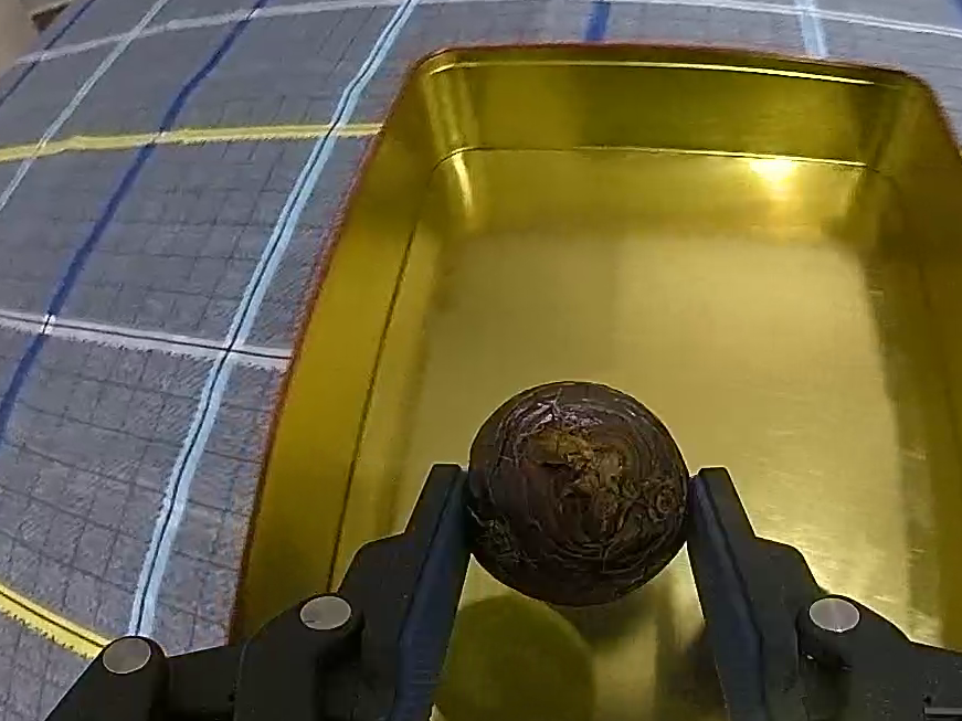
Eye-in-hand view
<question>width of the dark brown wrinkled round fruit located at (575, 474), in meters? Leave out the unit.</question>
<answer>0.036</answer>
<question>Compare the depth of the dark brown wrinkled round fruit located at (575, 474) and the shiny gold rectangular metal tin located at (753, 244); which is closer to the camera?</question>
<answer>dark brown wrinkled round fruit</answer>
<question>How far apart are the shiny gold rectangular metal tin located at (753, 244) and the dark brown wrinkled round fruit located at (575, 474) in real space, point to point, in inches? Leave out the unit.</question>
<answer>5.5</answer>
